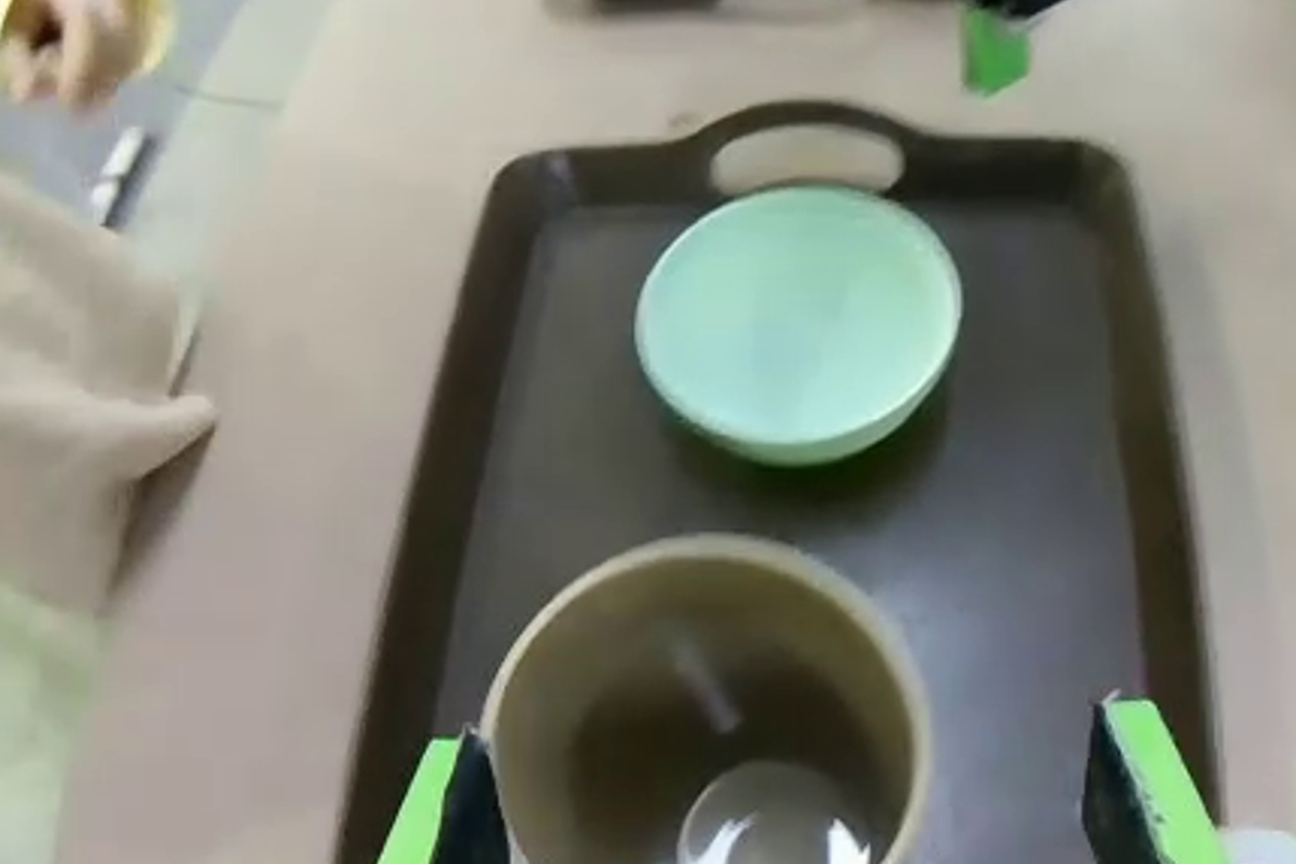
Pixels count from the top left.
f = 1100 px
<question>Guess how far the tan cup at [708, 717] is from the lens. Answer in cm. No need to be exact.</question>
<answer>31 cm.</answer>
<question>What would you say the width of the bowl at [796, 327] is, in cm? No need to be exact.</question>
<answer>11 cm.</answer>
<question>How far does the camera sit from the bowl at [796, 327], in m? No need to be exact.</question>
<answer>0.39 m.</answer>
